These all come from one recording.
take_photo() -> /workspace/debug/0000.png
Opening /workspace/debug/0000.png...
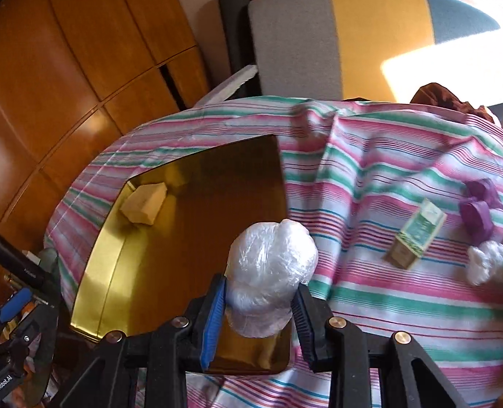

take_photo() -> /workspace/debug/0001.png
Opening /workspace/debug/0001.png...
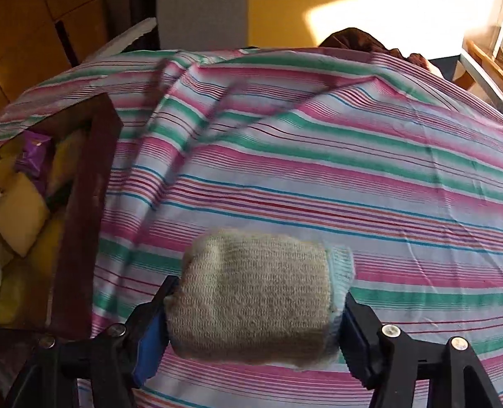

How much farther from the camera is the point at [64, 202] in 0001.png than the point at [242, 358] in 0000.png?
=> 2.5 in
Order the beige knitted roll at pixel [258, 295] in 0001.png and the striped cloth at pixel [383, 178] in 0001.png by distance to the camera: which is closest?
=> the beige knitted roll
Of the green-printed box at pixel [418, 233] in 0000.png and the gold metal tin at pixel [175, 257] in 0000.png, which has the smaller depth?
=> the green-printed box
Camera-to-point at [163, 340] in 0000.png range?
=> around 2.4 in
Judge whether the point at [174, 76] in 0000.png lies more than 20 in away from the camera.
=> yes
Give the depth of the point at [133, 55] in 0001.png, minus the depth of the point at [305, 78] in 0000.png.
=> -15.7 in
